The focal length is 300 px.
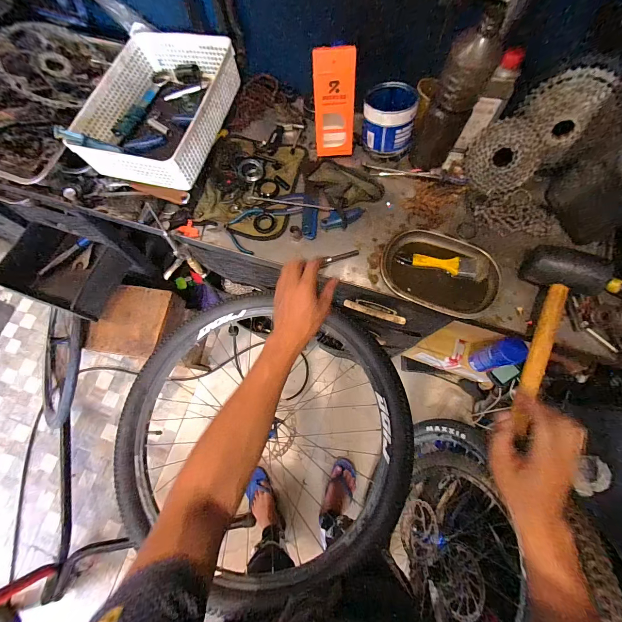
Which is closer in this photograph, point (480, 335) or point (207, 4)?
point (207, 4)

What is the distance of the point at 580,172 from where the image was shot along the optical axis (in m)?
0.531

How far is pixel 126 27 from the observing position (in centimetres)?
65.1

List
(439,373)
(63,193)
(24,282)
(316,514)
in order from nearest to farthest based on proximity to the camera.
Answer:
(63,193) < (24,282) < (316,514) < (439,373)

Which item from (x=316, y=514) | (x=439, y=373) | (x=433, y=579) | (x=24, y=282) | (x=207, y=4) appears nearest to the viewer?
(x=207, y=4)

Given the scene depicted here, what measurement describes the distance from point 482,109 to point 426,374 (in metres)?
1.020

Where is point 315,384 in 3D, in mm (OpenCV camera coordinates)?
(21, 325, 1337)

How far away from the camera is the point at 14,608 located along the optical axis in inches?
43.66

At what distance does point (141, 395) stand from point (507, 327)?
81.0cm

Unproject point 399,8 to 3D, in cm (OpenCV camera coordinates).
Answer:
(14.3, -49.1, 48.6)

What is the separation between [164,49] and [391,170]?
0.579 metres

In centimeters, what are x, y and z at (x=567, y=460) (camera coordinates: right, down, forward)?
(29.5, 17.1, 34.5)

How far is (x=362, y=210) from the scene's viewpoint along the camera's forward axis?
624 millimetres

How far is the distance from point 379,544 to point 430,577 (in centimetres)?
44.9

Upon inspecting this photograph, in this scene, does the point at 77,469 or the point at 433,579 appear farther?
the point at 77,469

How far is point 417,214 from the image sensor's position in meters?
0.616

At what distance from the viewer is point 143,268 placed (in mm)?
1041

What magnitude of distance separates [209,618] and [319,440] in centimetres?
75.7

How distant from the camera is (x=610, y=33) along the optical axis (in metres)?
0.455

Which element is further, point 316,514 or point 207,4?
point 316,514

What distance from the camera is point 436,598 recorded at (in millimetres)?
852

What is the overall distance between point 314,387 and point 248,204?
0.907m

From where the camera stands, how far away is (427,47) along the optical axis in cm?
49.1
